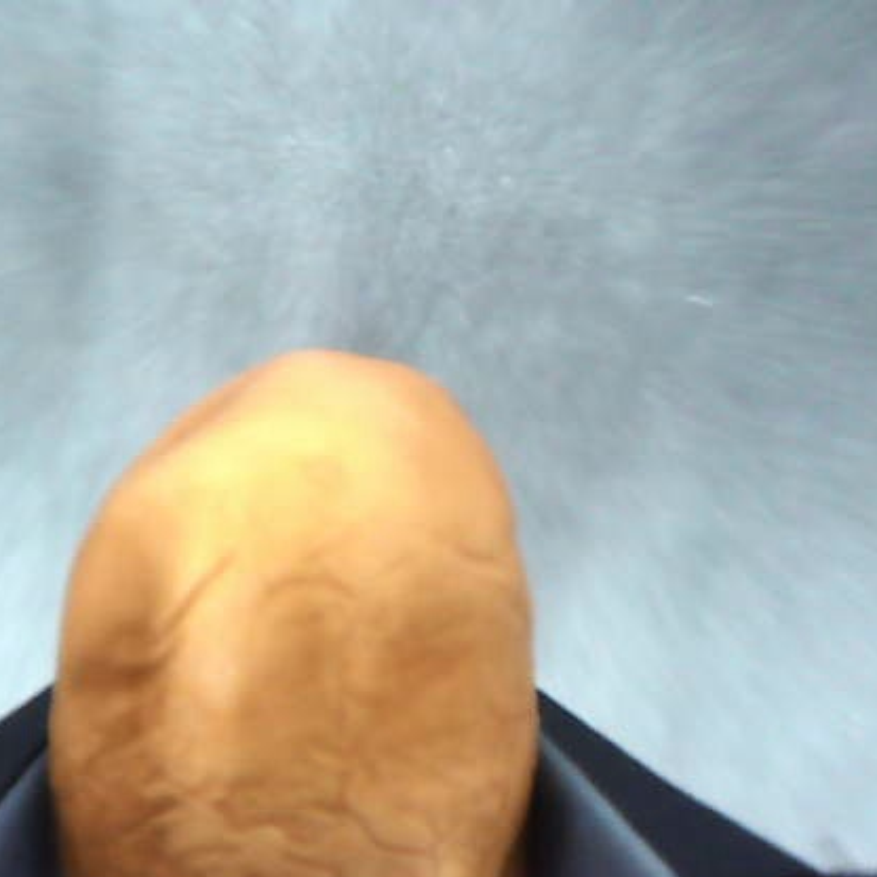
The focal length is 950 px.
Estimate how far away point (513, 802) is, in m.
0.10
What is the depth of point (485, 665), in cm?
9.0
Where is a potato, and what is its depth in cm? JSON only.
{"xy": [298, 722], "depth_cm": 8.3}
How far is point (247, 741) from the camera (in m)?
0.08
